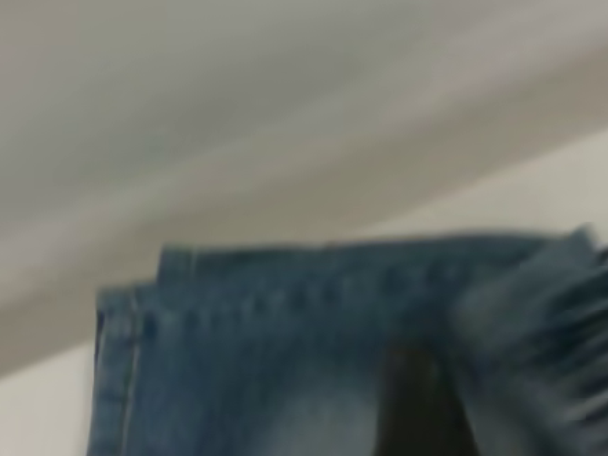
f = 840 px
The scene depth at the spot at (x=252, y=361) is 42.3 cm.
Of the pair the spot at (x=292, y=430) and the spot at (x=452, y=121), the one farther out is the spot at (x=452, y=121).
The photo places the spot at (x=516, y=33) at a depth of 46.2 cm.
The scene depth at the spot at (x=159, y=50) is 33.2 cm.
